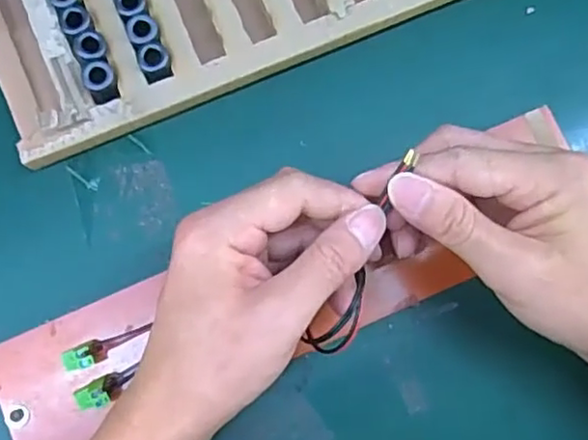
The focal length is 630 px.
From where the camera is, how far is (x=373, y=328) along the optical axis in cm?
36.1

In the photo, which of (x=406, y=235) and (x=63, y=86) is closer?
(x=406, y=235)

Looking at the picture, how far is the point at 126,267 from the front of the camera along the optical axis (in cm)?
35.9

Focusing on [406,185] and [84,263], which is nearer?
[406,185]

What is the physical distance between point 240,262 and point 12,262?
16.3cm

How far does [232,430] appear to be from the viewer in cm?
35.6

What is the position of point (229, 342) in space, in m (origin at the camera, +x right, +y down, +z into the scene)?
(-0.027, 0.050, 0.261)

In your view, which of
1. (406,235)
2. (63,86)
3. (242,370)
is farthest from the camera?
(63,86)

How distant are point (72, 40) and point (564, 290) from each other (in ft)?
0.91

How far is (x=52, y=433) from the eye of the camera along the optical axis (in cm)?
33.4

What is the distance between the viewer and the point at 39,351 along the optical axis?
0.34 metres

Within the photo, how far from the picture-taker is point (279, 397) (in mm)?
358

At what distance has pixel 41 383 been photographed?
0.34 meters

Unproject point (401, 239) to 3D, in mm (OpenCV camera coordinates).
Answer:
(51, 9, 306)

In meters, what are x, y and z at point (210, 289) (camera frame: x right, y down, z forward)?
(-0.035, 0.029, 0.265)

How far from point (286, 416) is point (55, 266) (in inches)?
6.17

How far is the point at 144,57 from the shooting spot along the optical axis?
0.34 meters

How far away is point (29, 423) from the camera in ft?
1.09

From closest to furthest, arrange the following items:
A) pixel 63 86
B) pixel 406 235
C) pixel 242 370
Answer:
pixel 242 370
pixel 406 235
pixel 63 86

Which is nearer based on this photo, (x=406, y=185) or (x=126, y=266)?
(x=406, y=185)

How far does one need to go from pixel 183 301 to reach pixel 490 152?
0.484 feet

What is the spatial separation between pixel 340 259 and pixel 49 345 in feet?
0.57

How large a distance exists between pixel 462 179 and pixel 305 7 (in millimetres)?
160
